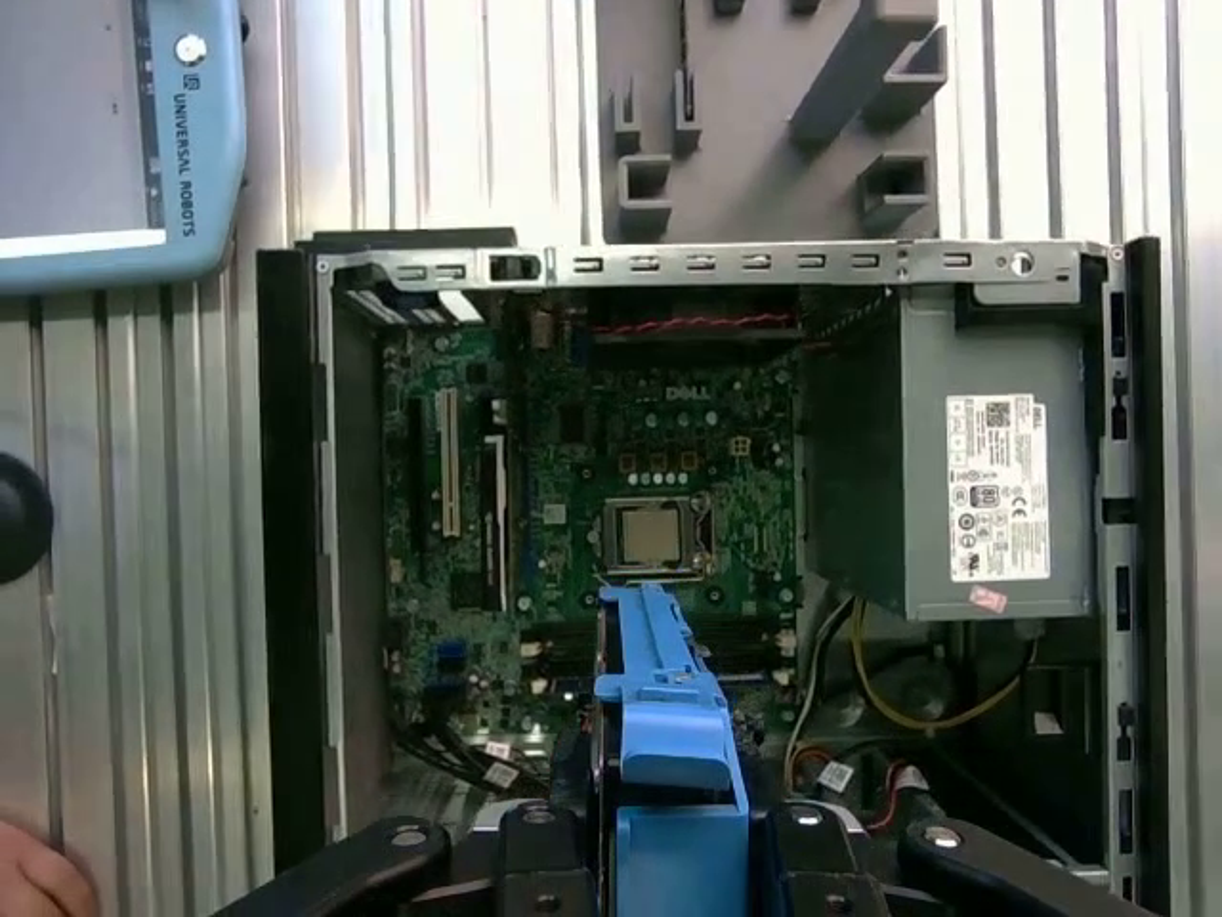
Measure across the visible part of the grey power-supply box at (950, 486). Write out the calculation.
Real size ≈ 13.7 cm
Edge pixels: (950, 291), (950, 619)
Size in the image = 619 − 291 = 328 px
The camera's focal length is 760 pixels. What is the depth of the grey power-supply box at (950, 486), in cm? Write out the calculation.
Distance = focal length × real size / size in the image = 760 × 13.7 / 328 = 31.7 cm
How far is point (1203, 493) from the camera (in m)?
0.477
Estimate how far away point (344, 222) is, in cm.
46.1
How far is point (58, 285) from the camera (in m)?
0.427
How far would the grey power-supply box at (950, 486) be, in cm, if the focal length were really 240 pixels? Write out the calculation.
Distance = focal length × real size / size in the image = 240 × 13.7 / 328 = 10.0 cm
